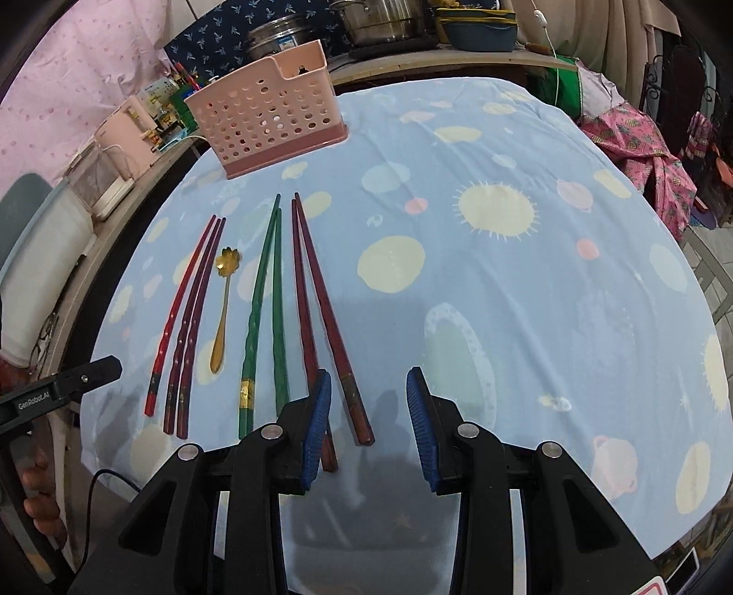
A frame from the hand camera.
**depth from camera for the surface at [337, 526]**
11 cm

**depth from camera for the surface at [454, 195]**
21 cm

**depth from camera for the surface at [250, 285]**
22 cm

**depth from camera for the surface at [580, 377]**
12 cm

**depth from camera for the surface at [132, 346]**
23 cm

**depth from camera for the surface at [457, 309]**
16 cm

